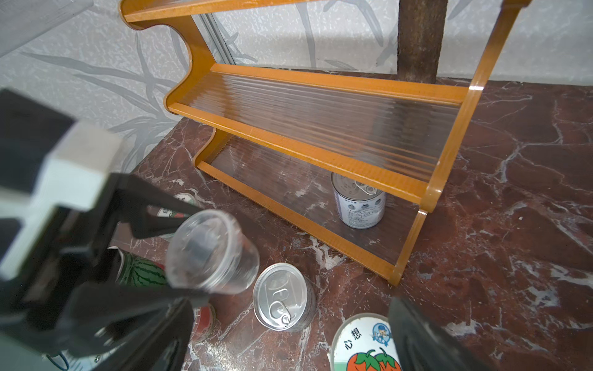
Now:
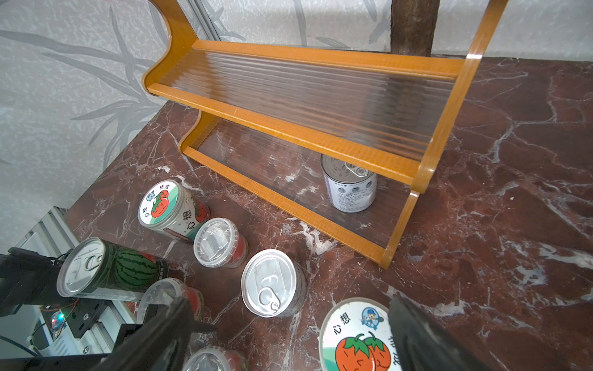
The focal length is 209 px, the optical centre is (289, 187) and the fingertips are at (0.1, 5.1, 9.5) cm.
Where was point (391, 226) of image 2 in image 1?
[400, 243]
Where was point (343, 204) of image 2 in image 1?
[352, 220]
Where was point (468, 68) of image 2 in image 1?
[471, 98]
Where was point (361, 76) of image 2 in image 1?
[368, 100]
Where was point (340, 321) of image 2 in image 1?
[351, 336]
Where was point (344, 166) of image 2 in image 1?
[353, 183]
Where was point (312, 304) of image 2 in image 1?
[321, 319]
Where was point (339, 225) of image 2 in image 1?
[348, 241]
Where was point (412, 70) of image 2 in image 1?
[418, 95]
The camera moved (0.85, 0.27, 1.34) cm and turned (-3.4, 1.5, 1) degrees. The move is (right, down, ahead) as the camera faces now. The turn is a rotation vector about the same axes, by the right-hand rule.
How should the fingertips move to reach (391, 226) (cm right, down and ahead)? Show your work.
In image 1: (400, 243)
Lens distortion: small
Without the rotation = (400, 243) rotated by (3.4, -1.5, -1) degrees = (392, 227)
Disparity in x = 392 - 391 = 1 px, too small to triangulate
Depth by eye ≈ 31.0 cm
Right of the camera ≈ 15.1 cm
Down from the camera ≈ 5.4 cm
Offset = (right, down, depth) - fingertips = (15.1, 5.4, 31.0) - (0.1, 5.1, 9.5) = (15.0, 0.3, 21.5) cm
Is that point where the fingertips would close? no
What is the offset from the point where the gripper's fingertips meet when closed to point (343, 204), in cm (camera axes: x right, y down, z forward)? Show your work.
In image 1: (352, 220)
Lens distortion: small
Without the rotation = (352, 220) rotated by (3.4, -1.5, -1) degrees = (346, 206)
Disparity in x = 346 - 343 = 3 px, too small to triangulate
Depth by eye ≈ 30.0 cm
Right of the camera = (x - centre x) · depth / focal length = (343 - 289) · 30.0 / 209 = 7.8 cm
Down from the camera = (y - centre y) · depth / focal length = (204 - 187) · 30.0 / 209 = 2.4 cm
Offset = (right, down, depth) - fingertips = (7.8, 2.4, 30.0) - (0.1, 5.1, 9.5) = (7.7, -2.7, 20.5) cm
Is that point where the fingertips would close? no
